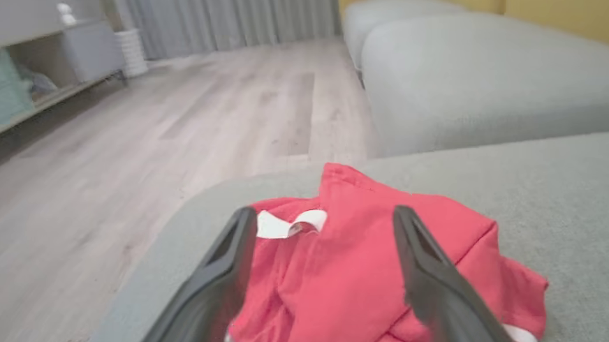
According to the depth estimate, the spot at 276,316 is 0.7 ft from the camera.
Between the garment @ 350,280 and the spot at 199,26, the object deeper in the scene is the spot at 199,26.
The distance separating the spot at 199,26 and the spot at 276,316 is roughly 12.1 ft.
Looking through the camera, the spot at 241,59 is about 9.8 ft away.
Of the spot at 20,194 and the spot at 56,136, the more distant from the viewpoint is the spot at 56,136.
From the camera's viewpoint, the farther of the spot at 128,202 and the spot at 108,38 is the spot at 108,38.
